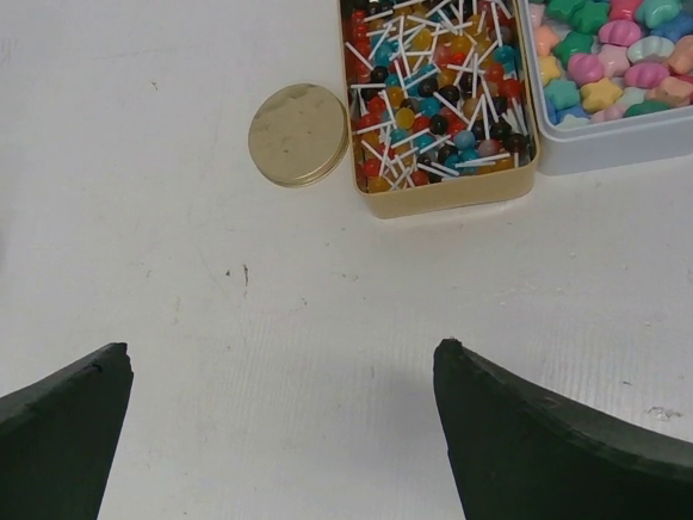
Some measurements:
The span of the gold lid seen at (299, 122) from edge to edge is 8.1 cm.
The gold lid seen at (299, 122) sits 40.7 cm from the camera.
